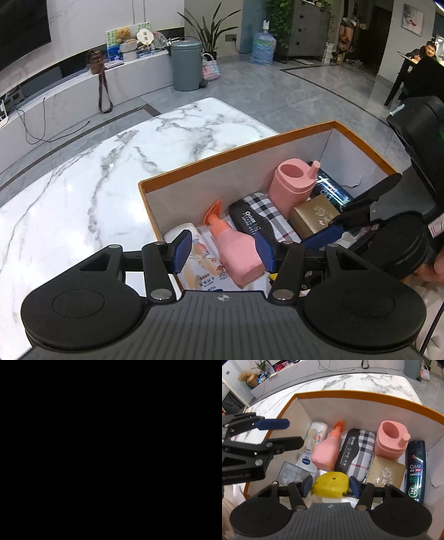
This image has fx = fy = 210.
1. Tell me: point (224,50) or the marble table at (83,193), which is nearer the camera?
The marble table at (83,193), by the look of it.
2. depth of point (102,52)
It's 47.2 inches away.
3. Less than 20 inches from the camera: is that where point (131,223) is? Write 1 for yes and 0 for no.
1
